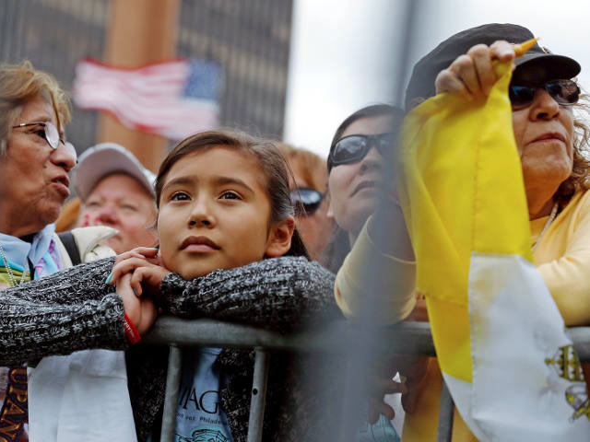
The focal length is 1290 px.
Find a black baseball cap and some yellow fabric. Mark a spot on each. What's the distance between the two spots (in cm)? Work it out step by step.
Black baseball cap: pixel (486, 38), depth ≈ 203.6 cm
Yellow fabric: pixel (461, 203), depth ≈ 174.1 cm
Difference in the image plane ≈ 28.1 cm
Depth difference = 203.6 − 174.1 = 29.5 cm
Total distance = √(difference in the image plane² + depth difference²) = √(28.1² + 29.5²) = 40.7 cm
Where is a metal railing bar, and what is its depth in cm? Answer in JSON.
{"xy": [286, 342], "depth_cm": 191.0}
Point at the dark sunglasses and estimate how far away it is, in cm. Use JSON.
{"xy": [550, 87], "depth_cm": 202.9}
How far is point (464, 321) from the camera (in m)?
1.744
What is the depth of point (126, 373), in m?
2.104
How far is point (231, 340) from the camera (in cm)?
194.9
